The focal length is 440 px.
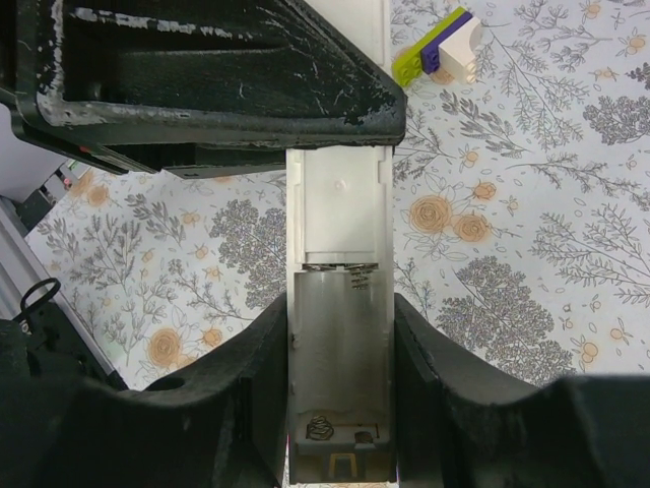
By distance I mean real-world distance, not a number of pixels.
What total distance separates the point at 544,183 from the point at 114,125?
1.277ft

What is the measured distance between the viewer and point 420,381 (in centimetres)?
8.1

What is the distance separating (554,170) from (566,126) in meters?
0.047

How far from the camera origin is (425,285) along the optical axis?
0.401 meters

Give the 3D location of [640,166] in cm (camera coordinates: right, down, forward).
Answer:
(28.1, -6.9, 37.7)

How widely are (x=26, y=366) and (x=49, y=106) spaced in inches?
14.83

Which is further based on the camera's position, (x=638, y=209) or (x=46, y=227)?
(x=46, y=227)

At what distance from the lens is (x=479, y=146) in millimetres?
426

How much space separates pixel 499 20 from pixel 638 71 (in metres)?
0.147

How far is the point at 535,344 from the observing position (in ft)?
1.179

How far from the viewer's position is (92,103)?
0.097 meters

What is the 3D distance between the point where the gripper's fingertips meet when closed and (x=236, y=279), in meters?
0.326

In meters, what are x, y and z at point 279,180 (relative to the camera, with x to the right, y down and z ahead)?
(-0.048, -0.069, 0.481)

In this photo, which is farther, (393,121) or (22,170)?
(22,170)

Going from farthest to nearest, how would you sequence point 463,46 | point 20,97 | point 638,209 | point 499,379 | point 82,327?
point 82,327
point 463,46
point 638,209
point 20,97
point 499,379

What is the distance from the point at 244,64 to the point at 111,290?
46.0cm

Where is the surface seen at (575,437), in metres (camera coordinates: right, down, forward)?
(0.020, 0.015, 0.033)

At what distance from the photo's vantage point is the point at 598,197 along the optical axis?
14.93 inches

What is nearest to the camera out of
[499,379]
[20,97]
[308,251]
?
[499,379]

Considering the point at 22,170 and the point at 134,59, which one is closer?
the point at 134,59

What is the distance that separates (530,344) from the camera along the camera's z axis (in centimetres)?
36.1

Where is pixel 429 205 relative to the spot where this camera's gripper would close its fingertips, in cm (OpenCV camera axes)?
(9.6, -5.7, 27.4)

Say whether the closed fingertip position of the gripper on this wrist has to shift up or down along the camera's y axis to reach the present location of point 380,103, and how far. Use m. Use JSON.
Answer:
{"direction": "up", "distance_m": 0.055}

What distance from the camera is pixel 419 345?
9.6 centimetres

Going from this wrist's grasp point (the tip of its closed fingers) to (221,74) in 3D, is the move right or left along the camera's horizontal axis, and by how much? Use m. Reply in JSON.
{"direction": "left", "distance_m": 0.031}

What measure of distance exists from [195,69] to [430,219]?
338mm

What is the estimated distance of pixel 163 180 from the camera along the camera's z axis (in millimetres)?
528
